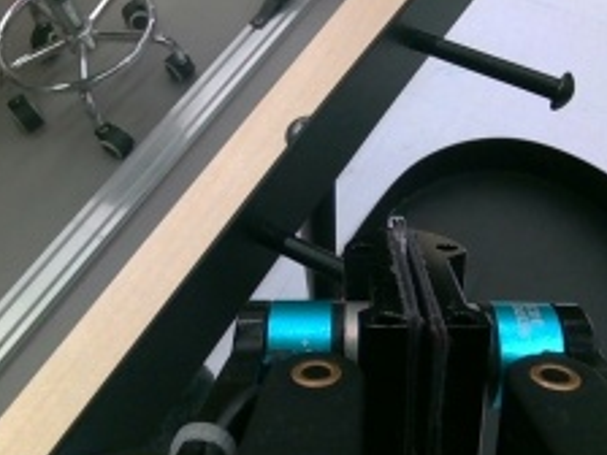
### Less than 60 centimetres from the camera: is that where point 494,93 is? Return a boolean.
true

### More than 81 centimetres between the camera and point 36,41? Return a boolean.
true

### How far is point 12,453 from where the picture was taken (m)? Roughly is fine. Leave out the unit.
0.31

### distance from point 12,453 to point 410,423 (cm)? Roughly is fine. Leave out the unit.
30

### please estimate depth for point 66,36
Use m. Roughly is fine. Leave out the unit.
1.19

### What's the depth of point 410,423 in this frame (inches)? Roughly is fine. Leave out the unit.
3

